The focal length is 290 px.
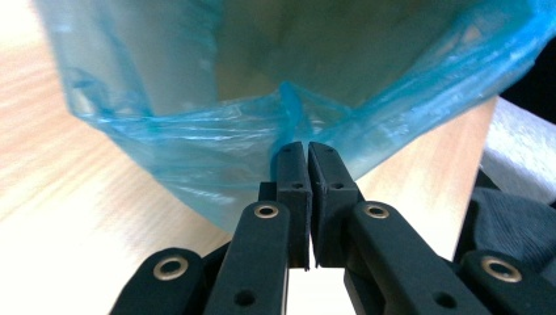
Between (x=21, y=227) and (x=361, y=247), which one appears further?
(x=21, y=227)

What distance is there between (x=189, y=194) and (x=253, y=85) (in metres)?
0.109

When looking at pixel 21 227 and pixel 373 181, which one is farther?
pixel 373 181

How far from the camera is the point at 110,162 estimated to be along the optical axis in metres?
0.198

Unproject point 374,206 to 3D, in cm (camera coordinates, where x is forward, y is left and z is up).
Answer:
(7.5, -2.5, -1.3)

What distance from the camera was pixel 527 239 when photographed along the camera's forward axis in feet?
0.818

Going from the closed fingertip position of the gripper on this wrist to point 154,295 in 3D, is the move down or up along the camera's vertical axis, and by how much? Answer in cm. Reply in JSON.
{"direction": "down", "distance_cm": 1.7}

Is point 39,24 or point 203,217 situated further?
point 39,24

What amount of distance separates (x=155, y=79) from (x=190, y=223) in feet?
0.449

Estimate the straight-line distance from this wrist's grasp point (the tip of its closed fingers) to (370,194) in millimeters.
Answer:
129

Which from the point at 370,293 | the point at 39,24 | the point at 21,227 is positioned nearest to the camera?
the point at 370,293

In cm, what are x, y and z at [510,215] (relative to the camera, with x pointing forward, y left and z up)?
(26.3, -21.7, -5.4)

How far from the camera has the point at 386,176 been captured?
0.237m

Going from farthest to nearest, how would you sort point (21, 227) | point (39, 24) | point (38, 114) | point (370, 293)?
point (39, 24) → point (38, 114) → point (21, 227) → point (370, 293)

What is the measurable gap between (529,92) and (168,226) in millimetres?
1384

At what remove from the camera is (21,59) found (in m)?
0.233

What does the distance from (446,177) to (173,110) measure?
24.0 cm

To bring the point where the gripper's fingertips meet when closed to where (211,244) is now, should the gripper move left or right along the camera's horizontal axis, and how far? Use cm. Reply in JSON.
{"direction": "left", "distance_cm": 5.1}

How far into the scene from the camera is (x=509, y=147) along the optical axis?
1.234 m

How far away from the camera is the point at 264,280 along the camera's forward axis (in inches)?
2.04

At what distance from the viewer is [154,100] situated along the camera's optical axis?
0.771ft

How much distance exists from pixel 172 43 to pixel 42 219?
175mm

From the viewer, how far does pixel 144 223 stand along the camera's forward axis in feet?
0.587

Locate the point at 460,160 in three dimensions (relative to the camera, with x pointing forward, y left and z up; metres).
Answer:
(0.264, -0.170, -0.003)

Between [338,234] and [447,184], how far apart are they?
0.681ft

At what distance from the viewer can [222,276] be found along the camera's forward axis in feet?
0.173

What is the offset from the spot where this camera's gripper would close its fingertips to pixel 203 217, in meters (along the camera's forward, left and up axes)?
(0.075, 0.059, -0.032)
